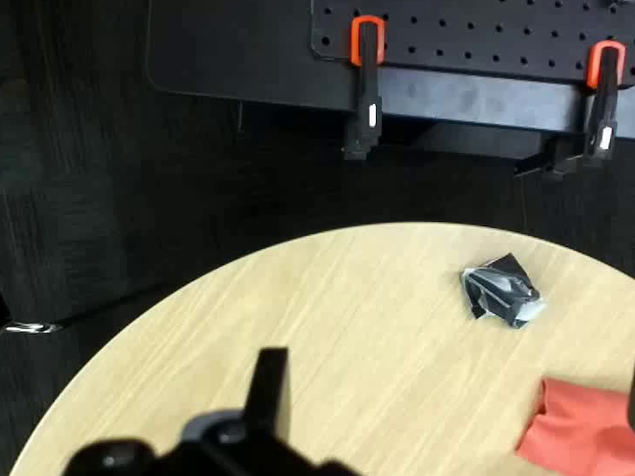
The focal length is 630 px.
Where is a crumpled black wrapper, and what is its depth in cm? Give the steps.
Location: (503, 291)
Endpoints: (490, 262), (515, 327)
Apparent size = √((515 − 490)² + (327 − 262)²) = 70 px
True size ≈ 6.8 cm
Depth = focal length × true size ÷ apparent size = 630 × 6.8 ÷ 70 = 61.2 cm
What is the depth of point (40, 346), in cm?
132.2
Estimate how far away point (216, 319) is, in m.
0.620
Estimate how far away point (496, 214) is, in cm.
135.8
